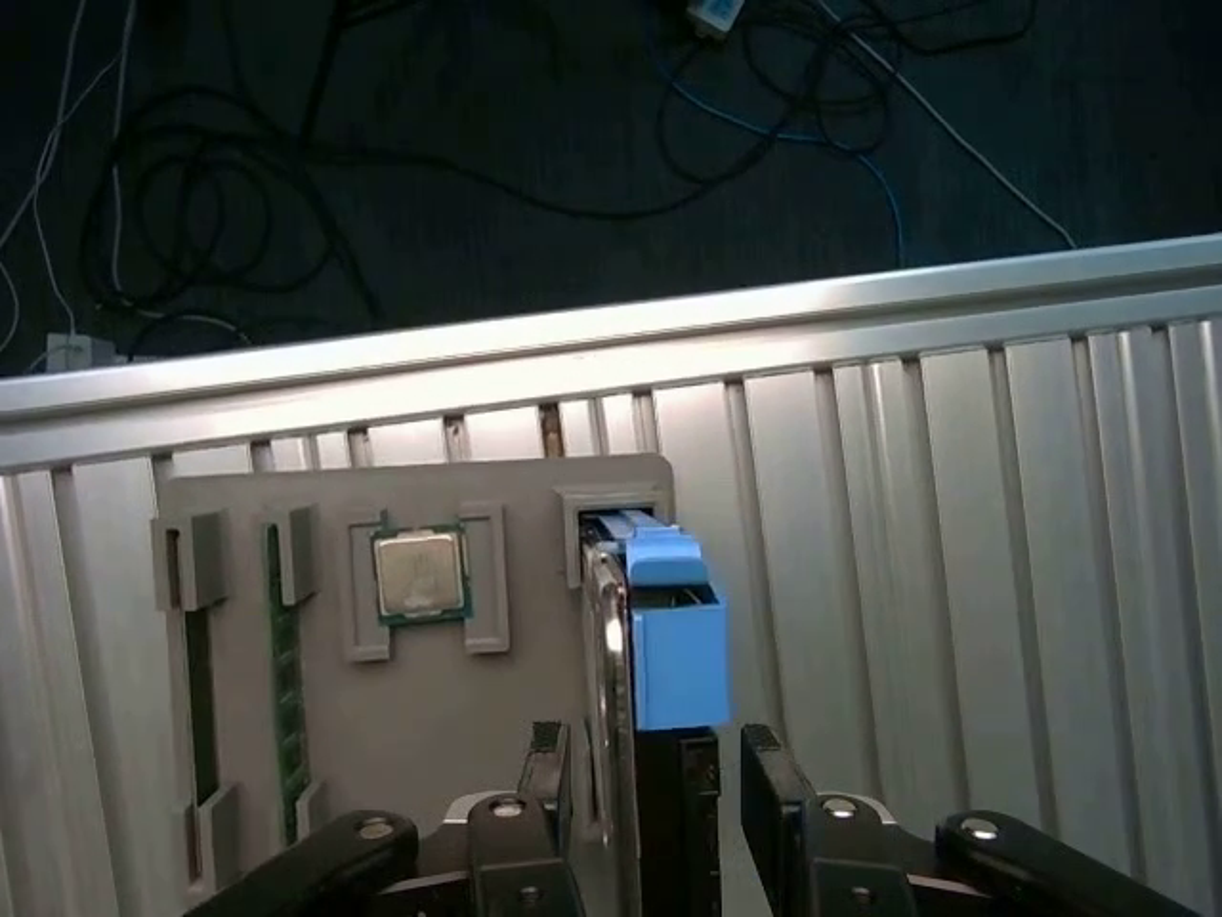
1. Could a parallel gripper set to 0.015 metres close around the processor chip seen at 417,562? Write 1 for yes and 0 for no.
0
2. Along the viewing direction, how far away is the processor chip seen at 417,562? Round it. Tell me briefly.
Estimated at 0.29 metres.
